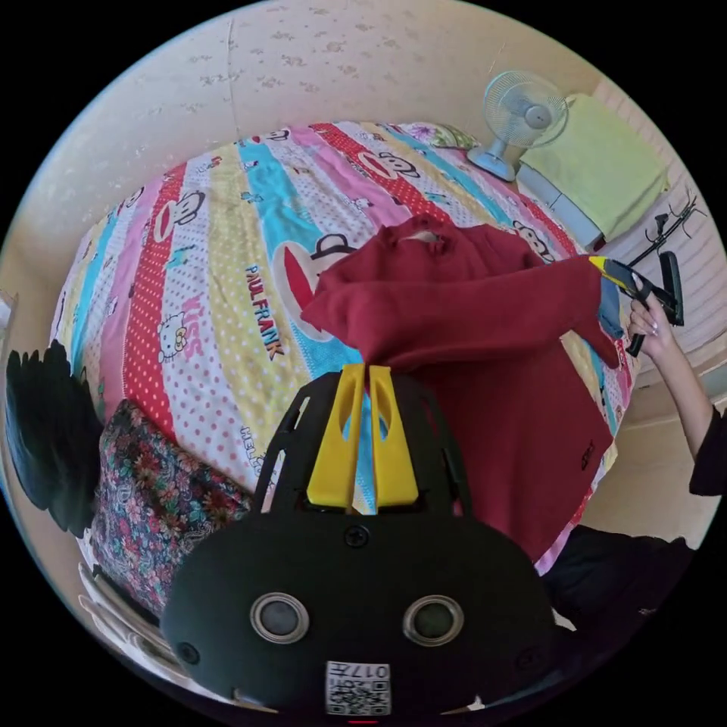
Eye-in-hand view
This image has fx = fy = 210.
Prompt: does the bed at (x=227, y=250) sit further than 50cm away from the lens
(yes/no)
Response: no

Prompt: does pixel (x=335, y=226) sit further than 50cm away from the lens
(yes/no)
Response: no

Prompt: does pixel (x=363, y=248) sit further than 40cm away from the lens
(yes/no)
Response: no

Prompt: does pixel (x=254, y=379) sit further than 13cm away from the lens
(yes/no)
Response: yes

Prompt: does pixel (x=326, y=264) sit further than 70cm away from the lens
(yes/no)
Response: no

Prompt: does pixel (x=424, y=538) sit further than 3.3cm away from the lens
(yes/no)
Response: yes

